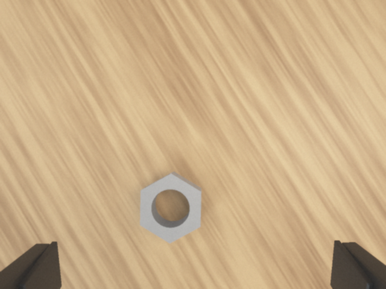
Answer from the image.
Looking at this photo, what's the depth of the nut located at [162, 224]?
Answer:
The nut located at [162, 224] sits 23.3 centimeters from the camera.
Checking: how far is the spot at [159, 271] from my camera right now?
Answer:
The range from the camera to the spot at [159, 271] is 25.0 centimeters.
Camera-to-spot at [178, 168] range?
Answer:
From the viewpoint of this photo, the spot at [178, 168] is 25.0 centimeters away.
In this picture, how far from the camera is the spot at [35, 143]?
Answer:
From the lens, the spot at [35, 143] is about 25.3 centimeters away.
How far apart are the nut located at [162, 224] and the spot at [271, 26] in real space, point to point?
Answer:
Measured in 3D, the distance from the nut located at [162, 224] to the spot at [271, 26] is 15.2 centimeters.
Need depth of the spot at [13, 244] from the camera.
Answer:
The distance from the camera to the spot at [13, 244] is 25.3 centimeters.
